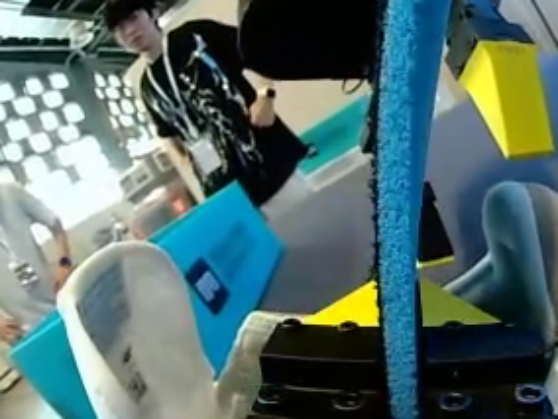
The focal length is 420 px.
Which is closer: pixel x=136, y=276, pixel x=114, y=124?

Pixel x=136, y=276.

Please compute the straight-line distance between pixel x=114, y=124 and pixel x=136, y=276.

Approx. 789.7 cm.

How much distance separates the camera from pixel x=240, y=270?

Approx. 55.6 cm.

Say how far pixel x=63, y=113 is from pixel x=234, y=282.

Approx. 770.1 cm.

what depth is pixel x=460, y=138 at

Approx. 61.9 cm.

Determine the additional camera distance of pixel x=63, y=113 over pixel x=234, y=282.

Approx. 635.8 cm.

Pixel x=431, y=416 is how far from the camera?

Approx. 6.6 cm.

